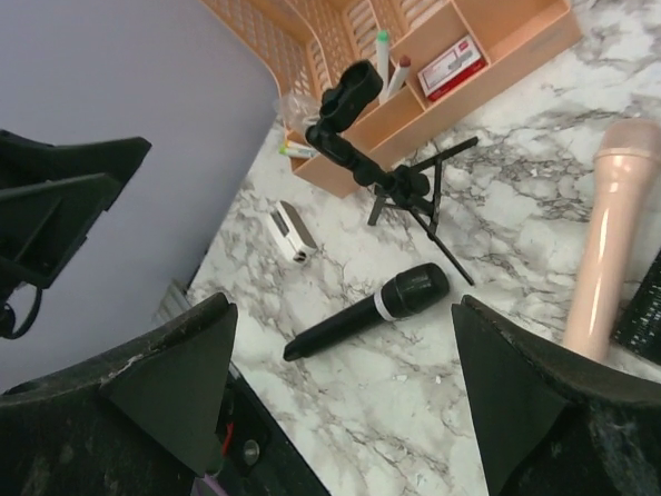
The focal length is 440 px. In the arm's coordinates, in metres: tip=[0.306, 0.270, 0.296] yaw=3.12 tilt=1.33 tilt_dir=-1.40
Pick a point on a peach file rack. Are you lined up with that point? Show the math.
Peach file rack: pixel (523, 17)
Spot straight below the gripper: (564, 375)
Gap right in the image ≈ 0.031 m, ignoring height (the point only appears left of the landing spot because of the viewpoint)
Gap up in the image ≈ 0.366 m
Image right, in the arm's axes = (cos(yaw), sin(yaw)) = (cos(3.12), sin(3.12)) = (-1.000, 0.022)
Image up, in the arm's axes = (-sin(yaw), cos(yaw)) = (-0.022, -1.000)
Move = gap right × image right + gap up × image up = 0.031 × (-1.000, 0.022) + 0.366 × (-0.022, -1.000) = (-0.039, -0.365) m
Target = tip + move = (0.306, 0.270) + (-0.039, -0.365) = (0.267, -0.095) m
Length of the move = √((-0.039)² + (-0.365)²) = 0.367 m
Lined up (within 0.02 m)? 0.367 ≥ 0.02, so no
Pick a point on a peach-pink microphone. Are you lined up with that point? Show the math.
Peach-pink microphone: pixel (629, 157)
Spot straight below the gripper: (564, 375)
Gap right in the image ≈ 0.087 m
Gap up in the image ≈ 0.150 m
Image right, in the arm's axes = (cos(yaw), sin(yaw)) = (cos(3.12), sin(3.12)) = (-1.000, 0.022)
Image up, in the arm's axes = (-sin(yaw), cos(yaw)) = (-0.022, -1.000)
Move = gap right × image right + gap up × image up = 0.087 × (-1.000, 0.022) + 0.150 × (-0.022, -1.000) = (-0.090, -0.148) m
Target = tip + move = (0.306, 0.270) + (-0.090, -0.148) = (0.216, 0.122) m
Length of the move = √((-0.090)² + (-0.148)²) = 0.173 m
Lined up (within 0.02 m)? 0.173 ≥ 0.02, so no
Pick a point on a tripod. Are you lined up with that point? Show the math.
Tripod: pixel (404, 185)
Spot straight below the gripper: (564, 375)
Gap right in the image ≈ -0.088 m
Gap up in the image ≈ 0.170 m
Image right, in the arm's axes = (cos(yaw), sin(yaw)) = (cos(3.12), sin(3.12)) = (-1.000, 0.022)
Image up, in the arm's axes = (-sin(yaw), cos(yaw)) = (-0.022, -1.000)
Move = gap right × image right + gap up × image up = -0.088 × (-1.000, 0.022) + 0.170 × (-0.022, -1.000) = (0.084, -0.172) m
Target = tip + move = (0.306, 0.270) + (0.084, -0.172) = (0.390, 0.098) m
Length of the move = √(0.084² + (-0.172)²) = 0.191 m
Lined up (within 0.02 m)? 0.191 ≥ 0.02, so no
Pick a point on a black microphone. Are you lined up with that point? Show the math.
Black microphone: pixel (418, 287)
Spot straight below the gripper: (564, 375)
Gap right in the image ≈ -0.109 m
Gap up in the image ≈ 0.089 m
Image right, in the arm's axes = (cos(yaw), sin(yaw)) = (cos(3.12), sin(3.12)) = (-1.000, 0.022)
Image up, in the arm's axes = (-sin(yaw), cos(yaw)) = (-0.022, -1.000)
Move = gap right × image right + gap up × image up = -0.109 × (-1.000, 0.022) + 0.089 × (-0.022, -1.000) = (0.107, -0.091) m
Target = tip + move = (0.306, 0.270) + (0.107, -0.091) = (0.413, 0.179) m
Length of the move = √(0.107² + (-0.091)²) = 0.140 m
Lined up (within 0.02 m)? 0.140 ≥ 0.02, so no
